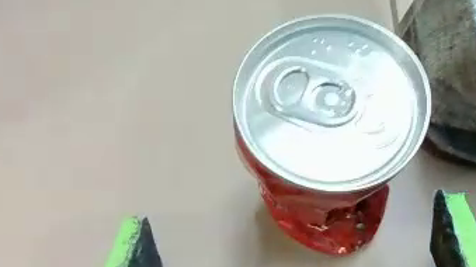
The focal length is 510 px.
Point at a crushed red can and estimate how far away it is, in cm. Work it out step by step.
Location: (330, 94)
Endpoints: (234, 80), (403, 166)
Size in the image = √((403 − 234)² + (166 − 80)²) = 190 px
Actual size ≈ 4.9 cm
Distance from the camera = focal length × actual size ÷ size in the image = 510 × 4.9 ÷ 190 = 13.2 cm
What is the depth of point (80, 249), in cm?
22.7
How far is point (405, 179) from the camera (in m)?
0.248
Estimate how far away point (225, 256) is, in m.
0.227
